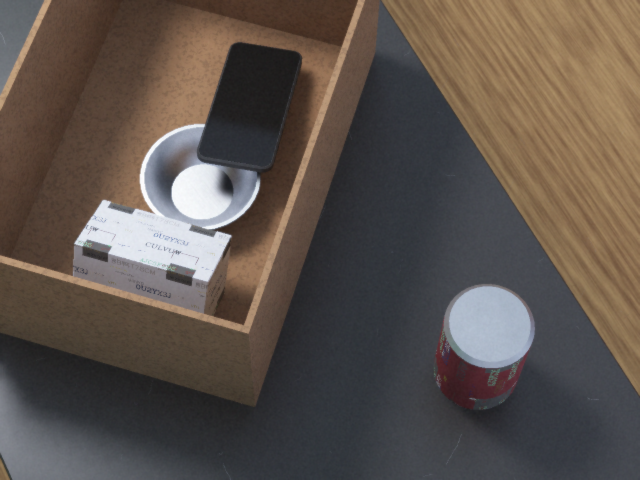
Calculate the distance from the bowl at (194,182) to the box at (154,257). Use metres. Tell me briefly.
Roughly 0.14 meters.
Next, the distance between the phone at (250,107) and pixel (109,95). Use metres. Tell me briefly.
It's about 0.15 meters.
i need the depth for the phone at (250,107)
Use metres. Tell me briefly.
The depth is 1.35 meters.
I'd like the distance from the camera to the bowl at (194,182). Use metres. Tell me briefly.
The camera is 1.36 meters from the bowl at (194,182).
Compute the norm of the vector from pixel (50,249) to the can at (483,346). Use metres. Tell me briefly.
roughly 0.41 meters
how far is it pixel (242,71) to pixel (347,18)
Use metres. Tell me briefly.
Around 0.11 meters.
Which of the can at (483,346) and pixel (347,18) is at the front, depth-wise? Tell me briefly.
The closer one is the can at (483,346).
Tell me the distance between the camera and the box at (154,257). Use metres. Tell me briefly.
Around 1.24 meters.
